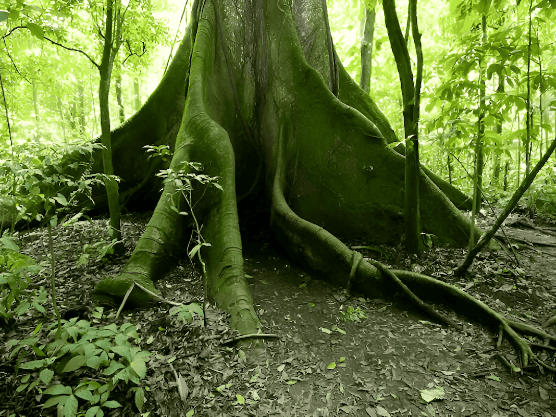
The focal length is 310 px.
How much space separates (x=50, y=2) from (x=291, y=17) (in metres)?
3.14

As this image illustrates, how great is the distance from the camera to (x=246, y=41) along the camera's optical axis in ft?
15.6

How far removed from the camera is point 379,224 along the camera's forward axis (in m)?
3.95

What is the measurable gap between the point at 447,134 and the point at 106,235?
4.39 meters

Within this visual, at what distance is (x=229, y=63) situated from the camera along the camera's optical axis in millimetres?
4582

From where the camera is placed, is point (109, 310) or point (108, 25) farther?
point (108, 25)

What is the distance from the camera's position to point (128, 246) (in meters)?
4.10

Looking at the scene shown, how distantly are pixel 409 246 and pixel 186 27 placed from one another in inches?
206

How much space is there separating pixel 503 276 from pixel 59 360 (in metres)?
4.01

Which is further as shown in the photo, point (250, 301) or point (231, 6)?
point (231, 6)

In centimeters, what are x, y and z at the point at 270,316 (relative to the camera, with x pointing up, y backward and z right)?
(-100, -286, -6)

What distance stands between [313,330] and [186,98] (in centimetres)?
336

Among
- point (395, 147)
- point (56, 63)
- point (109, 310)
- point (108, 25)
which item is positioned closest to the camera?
point (109, 310)

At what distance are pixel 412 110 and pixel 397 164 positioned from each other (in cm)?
84

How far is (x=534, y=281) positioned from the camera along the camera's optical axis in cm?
317

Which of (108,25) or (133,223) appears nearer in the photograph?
(108,25)

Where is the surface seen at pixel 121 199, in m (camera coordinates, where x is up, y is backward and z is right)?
(0.15, -5.40, -2.67)

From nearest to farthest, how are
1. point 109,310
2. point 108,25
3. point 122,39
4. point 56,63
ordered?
point 109,310 < point 108,25 < point 122,39 < point 56,63

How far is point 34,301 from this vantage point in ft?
7.06

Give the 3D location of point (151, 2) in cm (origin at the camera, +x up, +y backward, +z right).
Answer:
(334, -510, -205)

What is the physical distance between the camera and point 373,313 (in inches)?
113

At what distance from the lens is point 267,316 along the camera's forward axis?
113 inches

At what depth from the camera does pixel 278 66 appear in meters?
4.53
